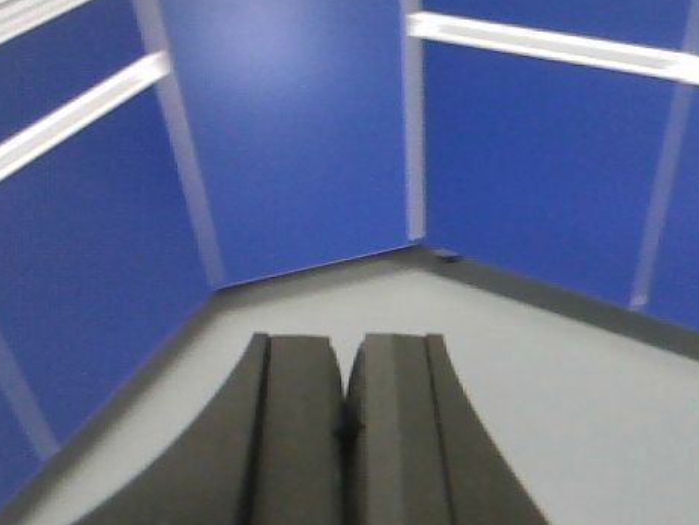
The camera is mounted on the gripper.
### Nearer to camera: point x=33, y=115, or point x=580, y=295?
point x=33, y=115

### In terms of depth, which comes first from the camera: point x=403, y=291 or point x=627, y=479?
point x=627, y=479

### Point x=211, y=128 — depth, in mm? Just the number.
1134

